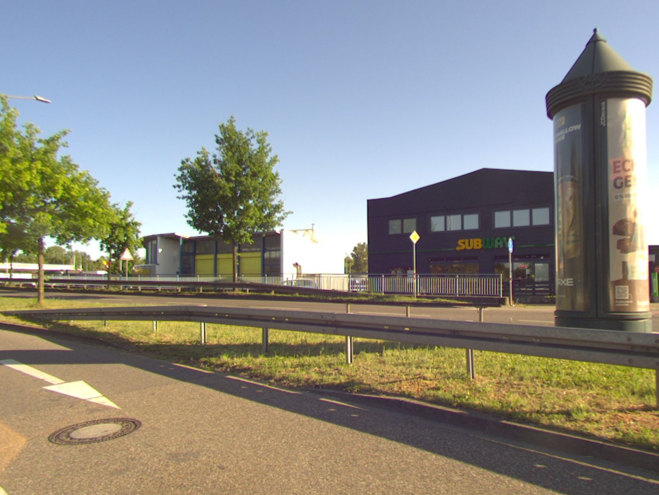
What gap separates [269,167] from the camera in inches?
1163

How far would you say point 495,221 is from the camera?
30841mm

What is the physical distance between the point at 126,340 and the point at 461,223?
25.5 m

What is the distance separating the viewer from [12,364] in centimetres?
855

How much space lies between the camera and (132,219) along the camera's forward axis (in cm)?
3652

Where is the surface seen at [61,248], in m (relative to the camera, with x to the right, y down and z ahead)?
(-11.58, 0.07, 22.31)

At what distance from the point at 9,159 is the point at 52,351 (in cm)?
1145

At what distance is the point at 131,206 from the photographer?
36.8 meters

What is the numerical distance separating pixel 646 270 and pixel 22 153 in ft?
68.7

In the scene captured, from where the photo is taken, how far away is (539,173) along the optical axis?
29284 mm

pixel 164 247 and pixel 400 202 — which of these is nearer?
pixel 400 202

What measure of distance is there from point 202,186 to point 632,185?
23821mm

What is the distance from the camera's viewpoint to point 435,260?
3294cm

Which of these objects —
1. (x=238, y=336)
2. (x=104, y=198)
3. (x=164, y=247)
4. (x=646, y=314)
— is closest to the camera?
(x=646, y=314)

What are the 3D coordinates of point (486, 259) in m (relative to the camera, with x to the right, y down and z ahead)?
(10.22, 0.78, 30.85)

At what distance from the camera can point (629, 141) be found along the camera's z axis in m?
7.56

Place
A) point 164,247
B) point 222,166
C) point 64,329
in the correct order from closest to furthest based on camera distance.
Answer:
point 64,329, point 222,166, point 164,247

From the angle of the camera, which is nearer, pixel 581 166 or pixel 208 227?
pixel 581 166

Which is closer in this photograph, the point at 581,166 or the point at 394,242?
the point at 581,166

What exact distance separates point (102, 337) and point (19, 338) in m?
2.96

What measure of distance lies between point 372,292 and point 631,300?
18.8 meters

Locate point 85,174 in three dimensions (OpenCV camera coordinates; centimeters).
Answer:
(-1115, -324, 2361)

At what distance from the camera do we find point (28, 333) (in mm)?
13018
